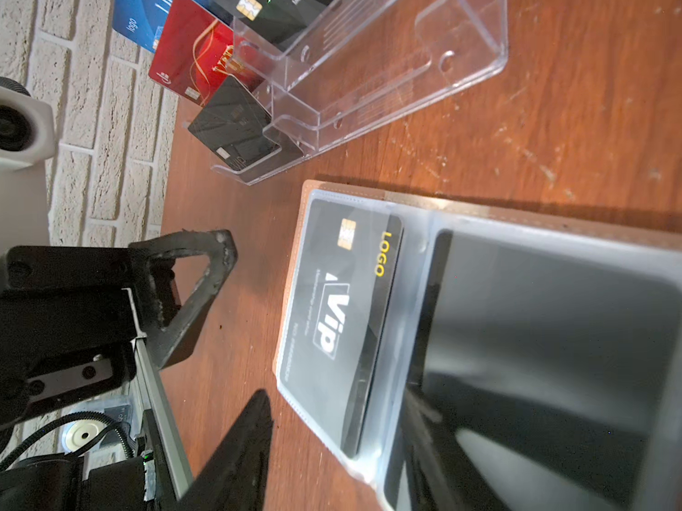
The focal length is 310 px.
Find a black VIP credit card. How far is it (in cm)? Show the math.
Pixel: (350, 237)
Edge pixels: (314, 419), (358, 208)
Apparent span = sqrt((358 - 314)**2 + (419 - 208)**2) = 216 px
Physical span ~ 8.6 cm
Distance = focal length * physical span / apparent span = 310 * 8.6 / 216 = 12.3 cm
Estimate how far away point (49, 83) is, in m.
0.501
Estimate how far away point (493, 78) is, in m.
0.100
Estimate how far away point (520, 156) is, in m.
0.091
